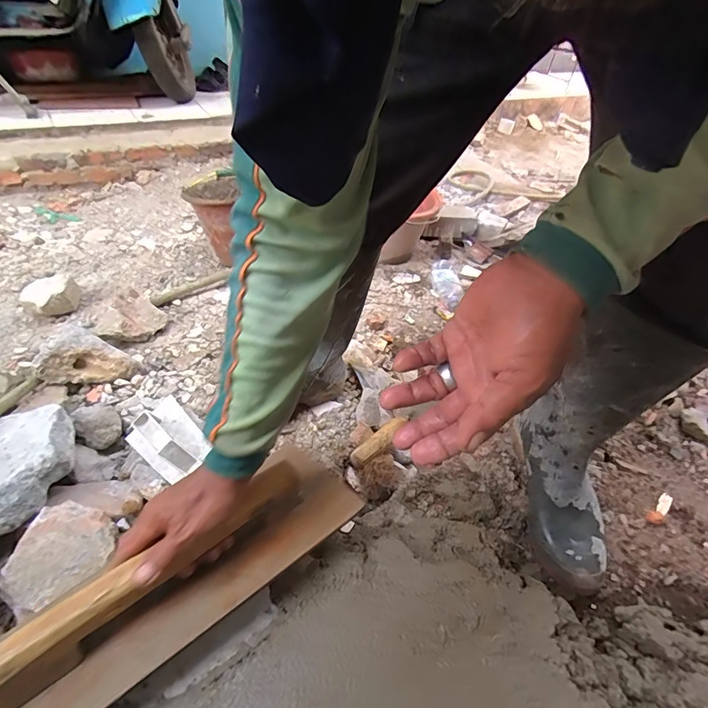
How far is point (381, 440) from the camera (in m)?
0.712
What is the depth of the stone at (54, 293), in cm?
98.8
